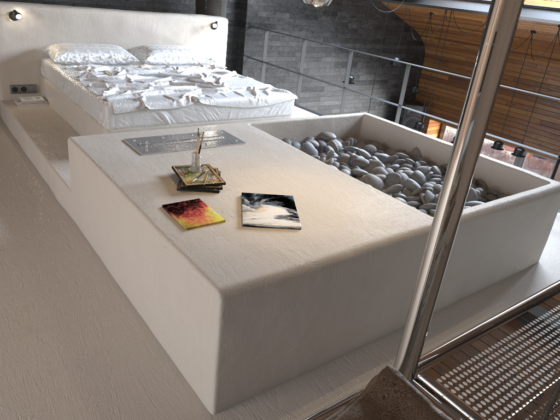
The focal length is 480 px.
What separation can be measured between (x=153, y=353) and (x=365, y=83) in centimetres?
852

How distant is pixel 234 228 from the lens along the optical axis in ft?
6.88

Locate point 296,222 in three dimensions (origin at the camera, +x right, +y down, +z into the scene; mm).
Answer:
(75, 60, 2180)

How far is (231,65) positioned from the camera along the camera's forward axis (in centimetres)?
802

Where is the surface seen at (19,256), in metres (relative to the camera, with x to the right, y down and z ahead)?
(-1.48, 0.27, 2.75)

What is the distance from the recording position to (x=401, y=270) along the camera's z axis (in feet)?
7.55

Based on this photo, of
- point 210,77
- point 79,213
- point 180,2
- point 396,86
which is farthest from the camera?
point 396,86

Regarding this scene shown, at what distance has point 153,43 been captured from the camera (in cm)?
555

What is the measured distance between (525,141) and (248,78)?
636cm

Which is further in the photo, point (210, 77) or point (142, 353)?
point (210, 77)

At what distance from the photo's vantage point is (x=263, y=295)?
1783 mm

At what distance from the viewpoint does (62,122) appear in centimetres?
443

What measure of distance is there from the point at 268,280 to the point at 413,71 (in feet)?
31.8

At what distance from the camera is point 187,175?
2500 millimetres

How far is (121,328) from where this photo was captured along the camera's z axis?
2297mm

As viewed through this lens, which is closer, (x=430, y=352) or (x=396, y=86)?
(x=430, y=352)

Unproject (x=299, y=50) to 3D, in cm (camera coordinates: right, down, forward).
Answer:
(34, -276, 846)

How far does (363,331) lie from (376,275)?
0.32m

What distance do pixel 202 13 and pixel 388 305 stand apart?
215 inches

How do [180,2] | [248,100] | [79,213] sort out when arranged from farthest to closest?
[180,2], [248,100], [79,213]

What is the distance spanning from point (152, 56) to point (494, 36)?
5204 millimetres

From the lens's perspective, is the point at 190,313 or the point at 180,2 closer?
the point at 190,313

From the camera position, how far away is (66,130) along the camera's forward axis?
423 cm
